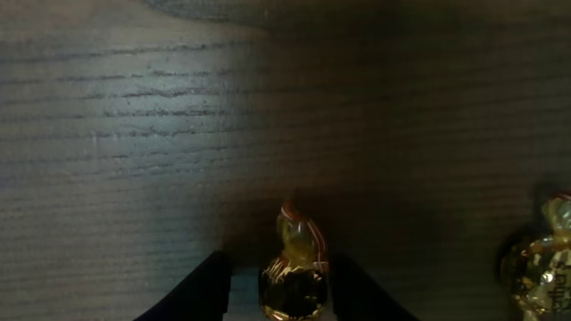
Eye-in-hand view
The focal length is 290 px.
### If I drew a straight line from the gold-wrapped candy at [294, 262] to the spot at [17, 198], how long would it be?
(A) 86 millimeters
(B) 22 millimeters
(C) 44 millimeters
A

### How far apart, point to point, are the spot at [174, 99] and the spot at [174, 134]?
10 millimeters

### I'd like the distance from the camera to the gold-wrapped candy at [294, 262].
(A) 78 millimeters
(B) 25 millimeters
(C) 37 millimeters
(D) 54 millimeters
A

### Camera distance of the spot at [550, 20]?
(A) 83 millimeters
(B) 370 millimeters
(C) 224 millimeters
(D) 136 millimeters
A

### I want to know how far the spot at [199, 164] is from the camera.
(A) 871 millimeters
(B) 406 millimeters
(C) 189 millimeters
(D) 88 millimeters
D

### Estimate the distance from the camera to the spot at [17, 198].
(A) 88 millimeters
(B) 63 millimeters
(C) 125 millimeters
A

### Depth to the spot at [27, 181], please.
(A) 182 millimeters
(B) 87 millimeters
B

